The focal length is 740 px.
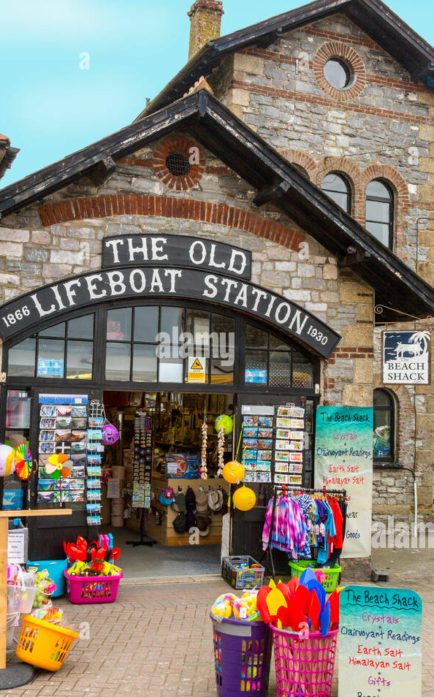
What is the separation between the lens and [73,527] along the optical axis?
333 inches

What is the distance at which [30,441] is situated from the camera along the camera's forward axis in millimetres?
8309

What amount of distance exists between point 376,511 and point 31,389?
25.8ft

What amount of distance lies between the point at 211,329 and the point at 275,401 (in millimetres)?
1271

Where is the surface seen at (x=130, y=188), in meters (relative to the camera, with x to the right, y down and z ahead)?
(-1.03, -1.90, 8.86)

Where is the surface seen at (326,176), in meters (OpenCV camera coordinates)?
(2.06, -3.22, 14.13)

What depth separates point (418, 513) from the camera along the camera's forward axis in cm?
1401

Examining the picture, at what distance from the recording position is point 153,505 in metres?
12.7

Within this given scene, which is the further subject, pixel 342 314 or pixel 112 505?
pixel 112 505

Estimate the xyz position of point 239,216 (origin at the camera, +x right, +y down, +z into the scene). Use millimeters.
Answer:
(277, -1651, 9390)

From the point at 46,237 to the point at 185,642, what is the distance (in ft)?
15.1

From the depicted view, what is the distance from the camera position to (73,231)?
336 inches

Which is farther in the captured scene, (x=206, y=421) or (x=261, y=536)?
(x=206, y=421)

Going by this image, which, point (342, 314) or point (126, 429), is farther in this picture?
point (126, 429)

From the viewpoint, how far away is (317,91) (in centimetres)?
1411

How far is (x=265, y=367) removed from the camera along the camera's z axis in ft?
31.6

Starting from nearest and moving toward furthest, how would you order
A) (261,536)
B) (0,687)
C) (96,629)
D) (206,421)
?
(0,687) < (96,629) < (261,536) < (206,421)

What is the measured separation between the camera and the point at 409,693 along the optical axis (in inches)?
196

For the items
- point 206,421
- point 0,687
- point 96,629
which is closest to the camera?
point 0,687

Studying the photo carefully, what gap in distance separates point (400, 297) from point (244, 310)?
7.69 ft

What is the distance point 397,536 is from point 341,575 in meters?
4.38

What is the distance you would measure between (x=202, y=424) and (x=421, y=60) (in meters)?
8.28

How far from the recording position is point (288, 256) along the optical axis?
9.64m
